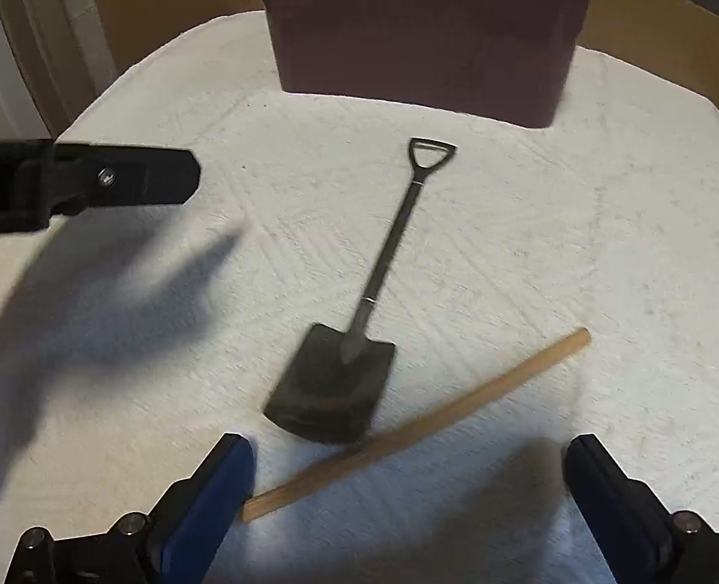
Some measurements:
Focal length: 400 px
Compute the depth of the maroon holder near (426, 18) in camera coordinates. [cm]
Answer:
about 17.2 cm
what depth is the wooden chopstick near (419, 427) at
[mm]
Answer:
about 115 mm
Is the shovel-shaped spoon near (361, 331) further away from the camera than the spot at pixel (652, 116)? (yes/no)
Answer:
no
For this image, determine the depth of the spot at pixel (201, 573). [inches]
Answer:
about 2.8 in
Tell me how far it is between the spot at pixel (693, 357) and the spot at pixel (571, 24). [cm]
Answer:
about 16.6 cm
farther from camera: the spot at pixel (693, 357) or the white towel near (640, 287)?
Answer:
the white towel near (640, 287)
